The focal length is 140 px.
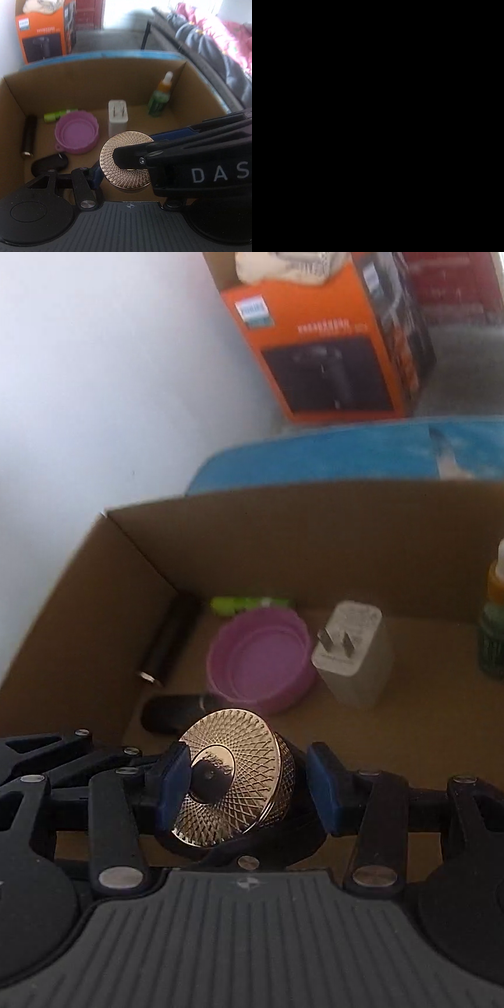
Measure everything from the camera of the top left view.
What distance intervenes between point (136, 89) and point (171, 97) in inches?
3.19

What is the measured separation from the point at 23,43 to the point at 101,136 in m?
1.203

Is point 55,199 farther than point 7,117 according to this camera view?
No

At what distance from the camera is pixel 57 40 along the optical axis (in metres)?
0.892

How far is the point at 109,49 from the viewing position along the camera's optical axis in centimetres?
126.6

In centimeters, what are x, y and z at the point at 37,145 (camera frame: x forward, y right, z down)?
(21.6, -15.4, 3.4)

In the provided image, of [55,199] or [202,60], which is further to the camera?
[202,60]

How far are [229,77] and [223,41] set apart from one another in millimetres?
314

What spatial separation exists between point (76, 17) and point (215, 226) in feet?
6.539

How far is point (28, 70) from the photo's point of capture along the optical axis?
16.5 centimetres

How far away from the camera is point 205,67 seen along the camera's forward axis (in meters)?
0.490

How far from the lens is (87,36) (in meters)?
1.391

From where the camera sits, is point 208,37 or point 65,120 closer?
point 65,120

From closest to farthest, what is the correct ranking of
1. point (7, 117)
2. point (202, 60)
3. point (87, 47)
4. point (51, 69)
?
point (7, 117) → point (51, 69) → point (202, 60) → point (87, 47)

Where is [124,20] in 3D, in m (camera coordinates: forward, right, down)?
(1.495, -0.027, -1.342)

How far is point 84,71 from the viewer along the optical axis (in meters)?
0.201

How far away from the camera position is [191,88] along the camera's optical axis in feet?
0.732

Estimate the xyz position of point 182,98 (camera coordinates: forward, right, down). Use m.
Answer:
(0.255, 0.105, -0.051)

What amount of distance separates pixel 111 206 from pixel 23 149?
205mm

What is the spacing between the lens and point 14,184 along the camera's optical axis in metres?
0.136

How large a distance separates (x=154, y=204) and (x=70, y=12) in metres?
1.336

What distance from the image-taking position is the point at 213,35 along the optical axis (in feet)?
1.793

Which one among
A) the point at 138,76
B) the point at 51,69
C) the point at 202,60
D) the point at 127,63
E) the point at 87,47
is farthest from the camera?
the point at 87,47
